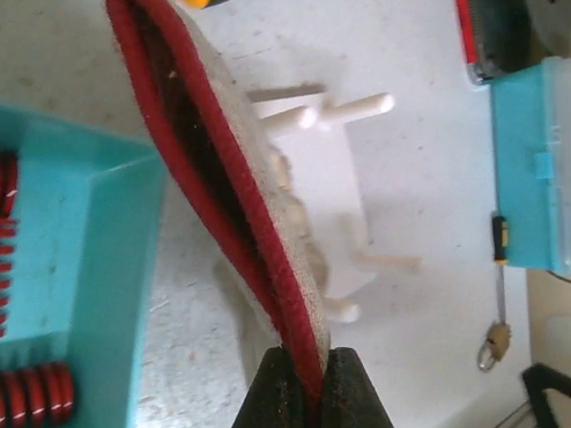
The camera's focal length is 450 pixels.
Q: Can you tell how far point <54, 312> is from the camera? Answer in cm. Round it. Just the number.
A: 23
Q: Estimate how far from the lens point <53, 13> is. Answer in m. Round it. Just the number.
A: 0.24
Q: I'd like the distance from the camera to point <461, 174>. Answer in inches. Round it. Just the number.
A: 21
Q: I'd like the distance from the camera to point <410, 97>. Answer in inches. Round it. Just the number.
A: 18
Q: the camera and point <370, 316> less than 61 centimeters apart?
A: Yes
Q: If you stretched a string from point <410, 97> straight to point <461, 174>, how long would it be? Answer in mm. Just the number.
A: 125
